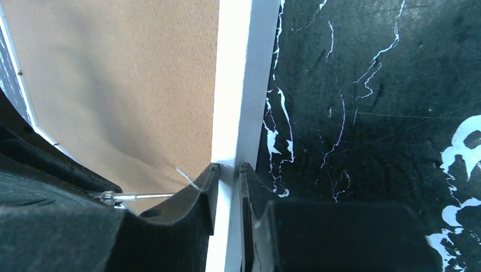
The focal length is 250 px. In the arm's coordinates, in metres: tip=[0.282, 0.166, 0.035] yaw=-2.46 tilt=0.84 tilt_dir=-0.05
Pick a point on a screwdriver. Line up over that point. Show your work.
Screwdriver: pixel (110, 198)
Where the gripper would land: (227, 167)
Gap right in the picture ≈ -0.074 m
Gap up in the picture ≈ -0.030 m
Picture right, in the arm's axes = (cos(yaw), sin(yaw)) = (cos(-2.46), sin(-2.46)) = (-0.777, -0.630)
Picture up, in the arm's axes = (-sin(yaw), cos(yaw)) = (0.630, -0.777)
Move = gap right × picture right + gap up × picture up = -0.074 × (-0.777, -0.630) + (-0.030) × (0.630, -0.777) = (0.039, 0.070) m
New position = tip + move = (0.282, 0.166) + (0.039, 0.070) = (0.321, 0.236) m
Length of the move = √(0.039² + 0.070²) = 0.080 m
Lined up before moving (within 0.02 m)? 0.080 ≥ 0.02, so no
